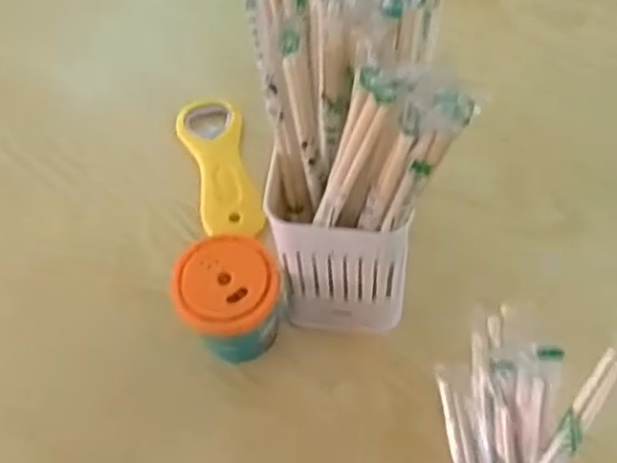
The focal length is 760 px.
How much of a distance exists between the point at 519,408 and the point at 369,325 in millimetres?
164

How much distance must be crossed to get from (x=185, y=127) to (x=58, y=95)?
4.10 inches

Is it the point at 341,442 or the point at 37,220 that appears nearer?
the point at 341,442

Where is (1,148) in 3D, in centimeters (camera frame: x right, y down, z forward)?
(-22.2, -6.0, 55.6)

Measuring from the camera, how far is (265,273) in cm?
43.0

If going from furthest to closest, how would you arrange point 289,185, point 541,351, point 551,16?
point 551,16 > point 289,185 > point 541,351

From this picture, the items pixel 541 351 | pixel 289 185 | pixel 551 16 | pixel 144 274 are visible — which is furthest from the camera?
pixel 551 16

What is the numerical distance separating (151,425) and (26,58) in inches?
12.31

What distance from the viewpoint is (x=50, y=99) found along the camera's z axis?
0.581 m

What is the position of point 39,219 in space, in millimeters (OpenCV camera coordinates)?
(-186, -8, 532)

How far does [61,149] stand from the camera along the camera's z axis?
0.558m

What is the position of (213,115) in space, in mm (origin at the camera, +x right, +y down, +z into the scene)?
(-70, -86, 566)

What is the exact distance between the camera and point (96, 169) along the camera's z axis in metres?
0.551

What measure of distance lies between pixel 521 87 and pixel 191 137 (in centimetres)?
24.7

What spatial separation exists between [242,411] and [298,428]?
36mm

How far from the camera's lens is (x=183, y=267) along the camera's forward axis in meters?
0.430

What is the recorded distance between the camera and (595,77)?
1.851ft

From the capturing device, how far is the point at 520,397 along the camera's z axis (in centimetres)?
32.0

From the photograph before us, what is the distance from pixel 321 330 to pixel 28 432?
0.605ft

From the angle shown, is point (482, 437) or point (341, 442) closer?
point (482, 437)

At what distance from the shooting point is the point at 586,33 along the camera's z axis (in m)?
0.587

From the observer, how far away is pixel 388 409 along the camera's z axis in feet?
1.470

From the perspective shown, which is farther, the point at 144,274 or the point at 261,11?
the point at 144,274
